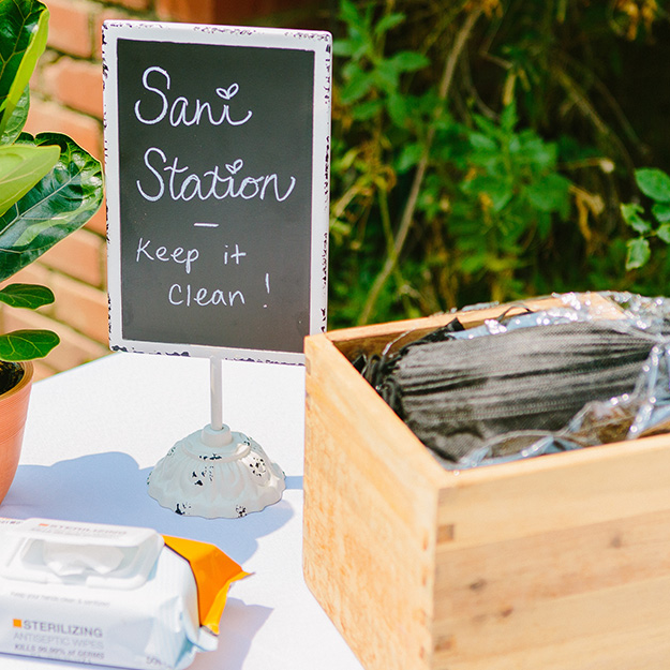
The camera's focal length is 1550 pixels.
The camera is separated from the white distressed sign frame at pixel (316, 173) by 112.0 centimetres.
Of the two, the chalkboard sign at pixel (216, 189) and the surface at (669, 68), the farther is the surface at (669, 68).
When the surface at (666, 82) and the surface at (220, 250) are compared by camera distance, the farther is the surface at (666, 82).
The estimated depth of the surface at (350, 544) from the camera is 101.7 centimetres.
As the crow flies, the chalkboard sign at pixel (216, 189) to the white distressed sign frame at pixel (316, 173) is 7.7 centimetres.
